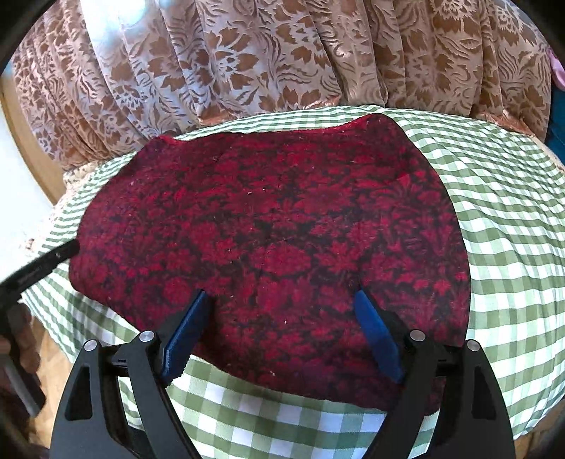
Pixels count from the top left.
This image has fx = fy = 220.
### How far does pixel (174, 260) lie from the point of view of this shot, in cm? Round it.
approx. 13 centimeters

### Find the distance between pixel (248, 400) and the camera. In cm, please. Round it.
approx. 12 centimeters

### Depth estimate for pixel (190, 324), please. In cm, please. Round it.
approx. 8 centimeters

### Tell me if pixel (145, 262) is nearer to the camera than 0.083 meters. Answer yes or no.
no

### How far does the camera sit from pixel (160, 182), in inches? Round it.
approx. 7 inches

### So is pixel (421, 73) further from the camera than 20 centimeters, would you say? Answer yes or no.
yes

